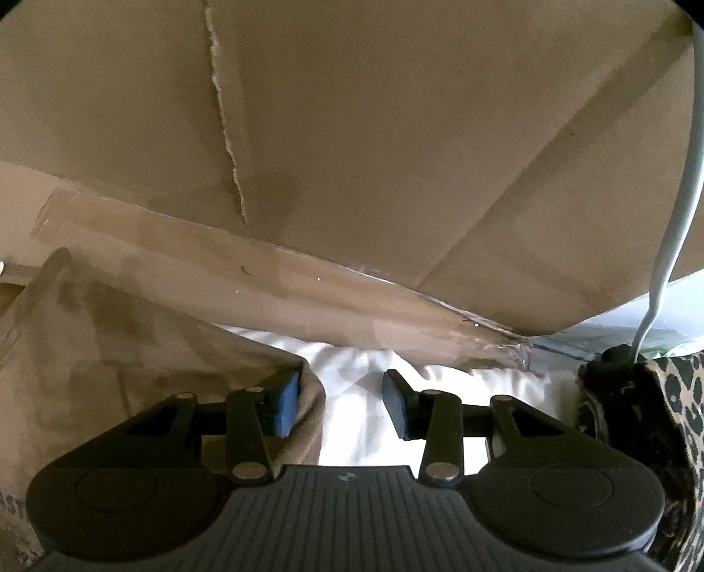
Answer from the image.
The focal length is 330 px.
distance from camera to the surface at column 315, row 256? 21.3 cm
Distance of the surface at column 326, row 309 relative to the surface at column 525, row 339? 15.2 cm
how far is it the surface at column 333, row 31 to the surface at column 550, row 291 16.3 cm
